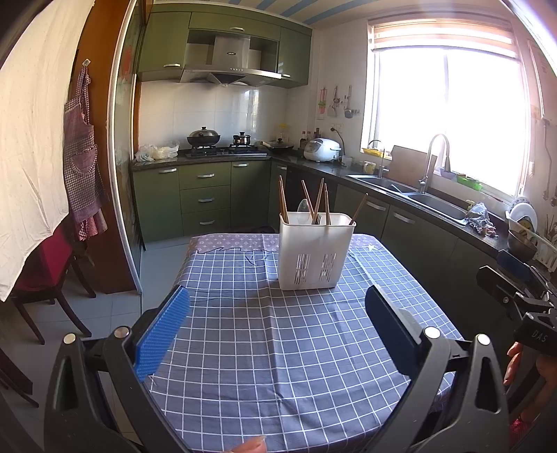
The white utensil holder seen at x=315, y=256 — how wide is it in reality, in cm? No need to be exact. 14
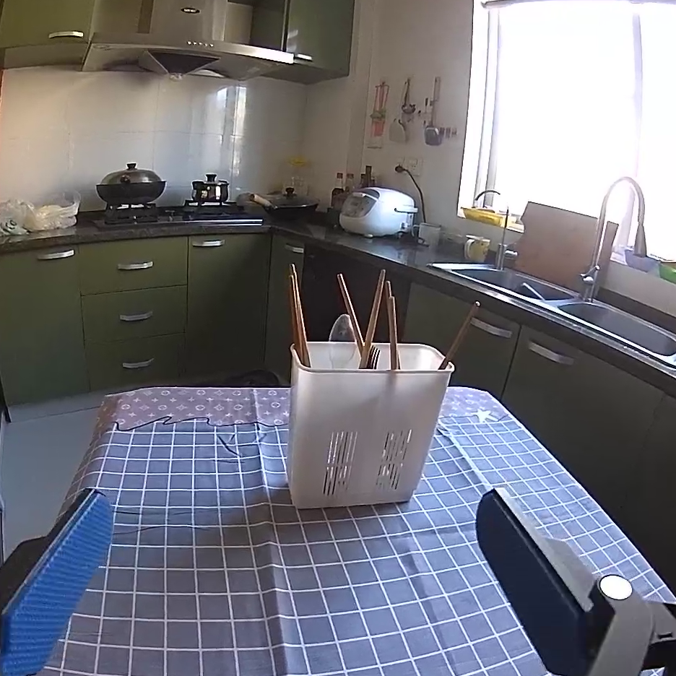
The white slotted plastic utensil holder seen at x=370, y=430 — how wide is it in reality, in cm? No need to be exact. 14
